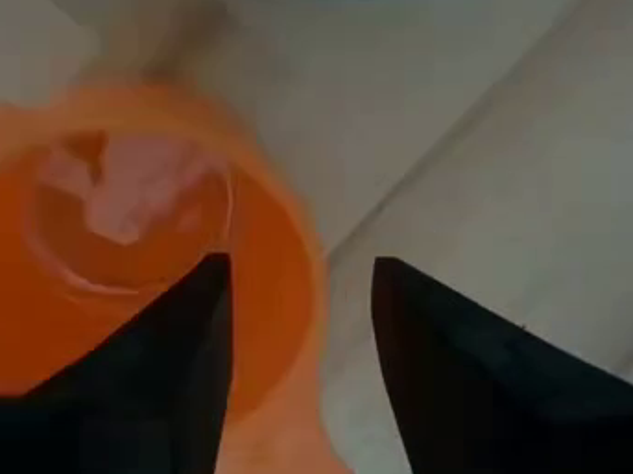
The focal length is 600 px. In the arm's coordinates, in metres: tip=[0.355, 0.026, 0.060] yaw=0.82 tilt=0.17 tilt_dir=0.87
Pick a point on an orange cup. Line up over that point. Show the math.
Orange cup: pixel (8, 319)
Spot straight below the gripper: (257, 177)
Offset right in the picture ≈ -0.074 m
Offset up in the picture ≈ -0.038 m
Picture right, in the arm's axes = (cos(yaw), sin(yaw)) = (cos(0.82), sin(0.82)) = (0.682, 0.731)
Picture up, in the arm's axes = (-sin(yaw), cos(yaw)) = (-0.731, 0.682)
Move = offset right · picture right + offset up · picture up = -0.074 · (0.682, 0.731) + (-0.038) · (-0.731, 0.682) = (-0.023, -0.080) m
Target = tip + move = (0.355, 0.026) + (-0.023, -0.080) = (0.332, -0.054) m
Length of the move = √((-0.023)² + (-0.080)²) = 0.083 m
Lined up before the move (within 0.02 m)? 0.083 ≥ 0.02, so no
